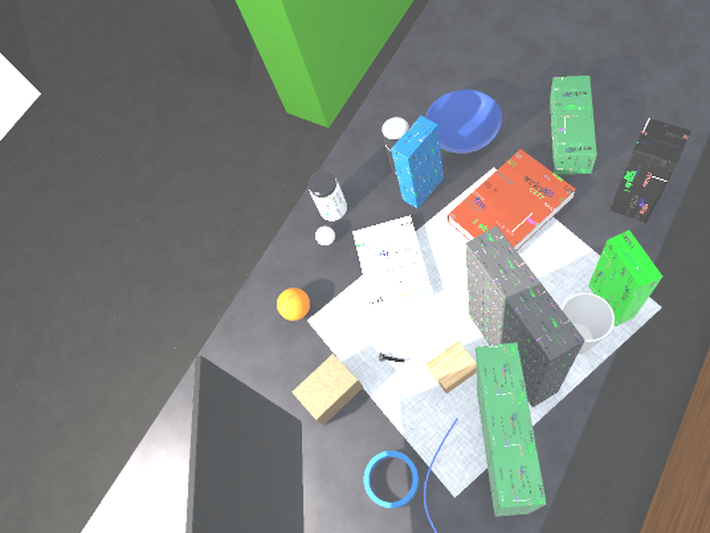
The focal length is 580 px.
Q1. distance camera the box at (649, 169)
A1. ~97.8 cm

Q2. What's the depth to the surface at (603, 269)?
A2. ~98.0 cm

Q3. Give me the depth of the surface at (400, 134).
A3. ~114.6 cm

Q4. Estimate the camera's range to the block at (452, 366).
A4. ~102.6 cm

Q5. camera distance: the surface at (571, 309) less than the surface at (391, 269)? Return a boolean.
A5. True

Q6. Quick one: depth of the surface at (456, 118)?
A6. ~129.6 cm

Q7. Work out how far the surface at (305, 297) is from the camera's viewpoint.
A7. ~113.7 cm

Q8. Find the distance between the block at (452, 366) and the surface at (66, 284).
A8. ~190.4 cm

